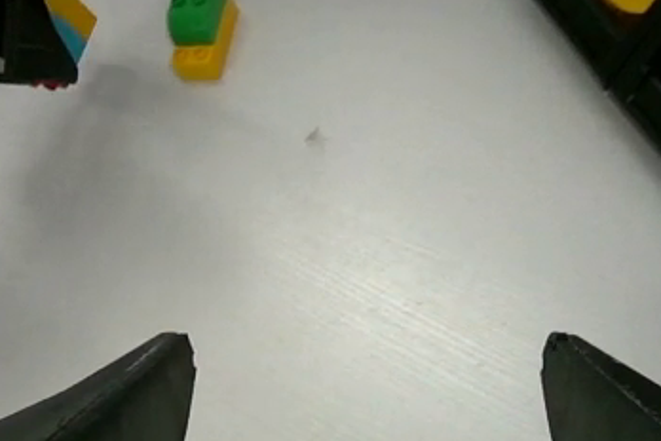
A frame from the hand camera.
Operator: Say the square green plastic brick at <194, 14> is blown rightward. Does it drift toward the middle or the edge of the image?
A: the edge
B: the middle
Robot: B: the middle
Operator: For someone being photographed and looking back at this camera, is the yellow brick at <200, 65> on their right or left?
A: right
B: left
Robot: A: right
